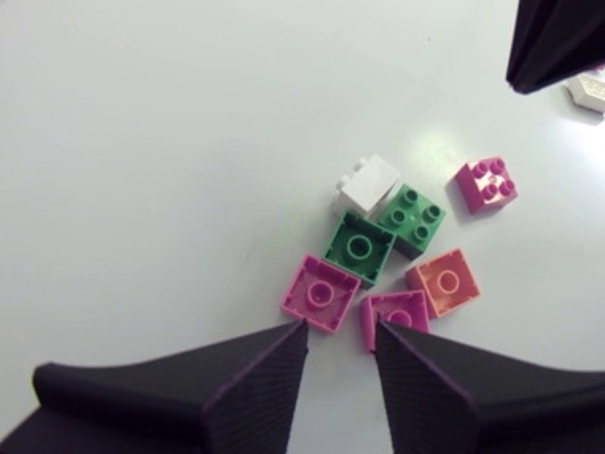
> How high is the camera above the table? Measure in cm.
20.2 cm
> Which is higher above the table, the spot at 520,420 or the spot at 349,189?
The spot at 520,420
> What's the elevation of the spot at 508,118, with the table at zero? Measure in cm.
0.0 cm
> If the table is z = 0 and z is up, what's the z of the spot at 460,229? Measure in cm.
0.0 cm
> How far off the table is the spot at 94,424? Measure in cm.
15.0 cm
